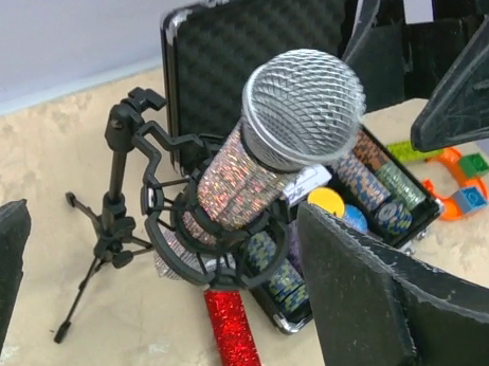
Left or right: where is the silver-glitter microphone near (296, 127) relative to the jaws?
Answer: right
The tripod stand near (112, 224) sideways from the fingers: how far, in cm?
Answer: 5.6 centimeters to the left
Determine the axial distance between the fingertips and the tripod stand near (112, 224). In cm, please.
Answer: 12.5 centimeters
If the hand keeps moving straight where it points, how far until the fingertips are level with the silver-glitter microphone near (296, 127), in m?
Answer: 0.044 meters
